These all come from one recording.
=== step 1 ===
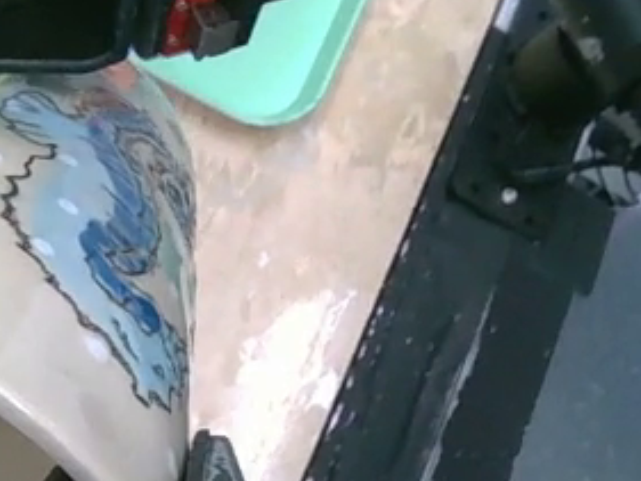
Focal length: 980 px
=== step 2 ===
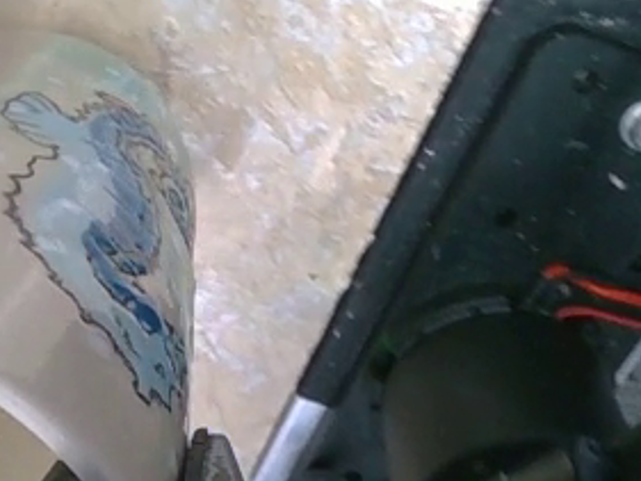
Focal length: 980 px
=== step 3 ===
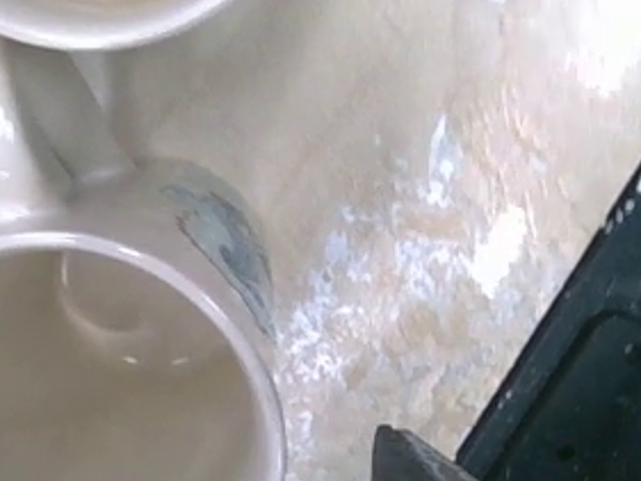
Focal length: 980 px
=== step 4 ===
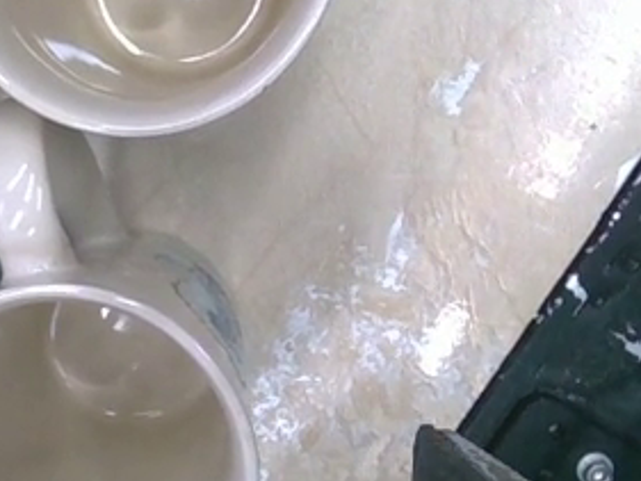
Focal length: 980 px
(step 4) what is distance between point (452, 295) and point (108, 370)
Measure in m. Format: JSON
{"estimate_m": 0.131}
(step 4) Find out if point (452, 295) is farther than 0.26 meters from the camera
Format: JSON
{"estimate": true}
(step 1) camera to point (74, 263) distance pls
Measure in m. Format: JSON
{"estimate_m": 0.122}
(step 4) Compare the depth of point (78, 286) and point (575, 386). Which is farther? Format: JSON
{"estimate": "point (575, 386)"}
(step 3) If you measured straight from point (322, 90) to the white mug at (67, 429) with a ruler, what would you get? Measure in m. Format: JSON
{"estimate_m": 0.133}
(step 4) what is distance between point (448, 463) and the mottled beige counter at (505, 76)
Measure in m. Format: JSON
{"estimate_m": 0.245}
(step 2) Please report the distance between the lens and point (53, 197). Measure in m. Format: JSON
{"estimate_m": 0.132}
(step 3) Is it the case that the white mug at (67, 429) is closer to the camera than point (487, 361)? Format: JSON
{"estimate": true}
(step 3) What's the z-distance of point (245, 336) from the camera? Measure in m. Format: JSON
{"estimate_m": 0.193}
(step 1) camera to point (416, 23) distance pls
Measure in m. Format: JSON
{"estimate_m": 0.647}
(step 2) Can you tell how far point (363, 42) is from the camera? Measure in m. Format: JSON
{"estimate_m": 0.249}
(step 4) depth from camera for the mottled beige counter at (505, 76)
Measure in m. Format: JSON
{"estimate_m": 0.355}
